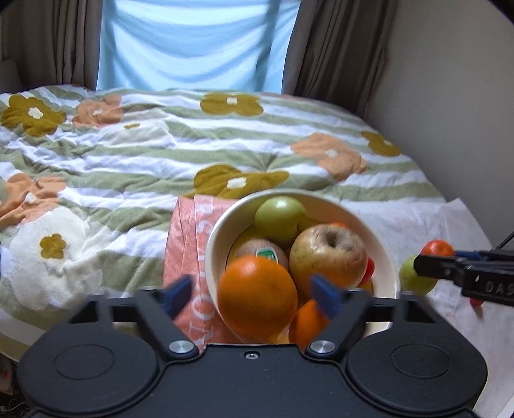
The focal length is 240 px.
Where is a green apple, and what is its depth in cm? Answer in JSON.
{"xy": [281, 218], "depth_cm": 22.6}
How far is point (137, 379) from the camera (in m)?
0.045
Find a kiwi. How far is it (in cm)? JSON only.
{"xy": [254, 247], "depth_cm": 21.0}
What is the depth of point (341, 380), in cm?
4.8
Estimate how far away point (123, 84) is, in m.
1.098
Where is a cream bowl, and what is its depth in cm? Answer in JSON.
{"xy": [240, 215], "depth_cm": 24.7}
